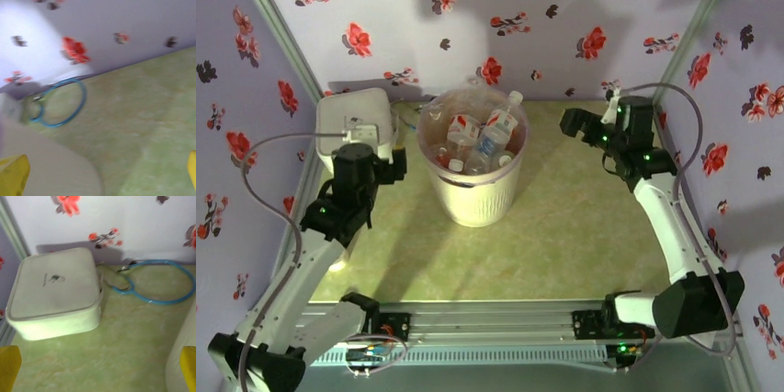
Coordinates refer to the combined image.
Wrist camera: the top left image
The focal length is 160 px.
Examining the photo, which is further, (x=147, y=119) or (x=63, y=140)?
(x=63, y=140)

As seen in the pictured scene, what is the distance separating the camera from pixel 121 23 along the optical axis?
16.80 inches

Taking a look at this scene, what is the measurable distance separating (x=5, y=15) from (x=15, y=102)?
0.354m

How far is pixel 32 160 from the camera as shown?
0.741ft

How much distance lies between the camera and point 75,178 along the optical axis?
304 millimetres

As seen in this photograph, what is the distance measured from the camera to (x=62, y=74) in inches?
24.43

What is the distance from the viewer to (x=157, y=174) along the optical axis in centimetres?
33.1

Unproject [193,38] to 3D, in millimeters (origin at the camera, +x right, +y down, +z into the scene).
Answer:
(276, -171, 444)

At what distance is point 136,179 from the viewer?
1.133 ft

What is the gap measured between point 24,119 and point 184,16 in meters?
0.655

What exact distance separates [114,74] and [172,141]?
28.2 centimetres

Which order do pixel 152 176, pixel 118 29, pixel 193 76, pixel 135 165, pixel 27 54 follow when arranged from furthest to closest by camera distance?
1. pixel 27 54
2. pixel 118 29
3. pixel 193 76
4. pixel 135 165
5. pixel 152 176

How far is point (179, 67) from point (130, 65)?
0.151 metres

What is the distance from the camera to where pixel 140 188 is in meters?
0.333

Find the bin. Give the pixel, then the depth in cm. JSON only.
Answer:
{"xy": [46, 163], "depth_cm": 25.0}

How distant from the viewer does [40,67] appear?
0.599 meters

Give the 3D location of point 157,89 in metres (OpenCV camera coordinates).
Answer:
(0.163, -0.024, 0.432)

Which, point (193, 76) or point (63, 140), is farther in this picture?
point (63, 140)
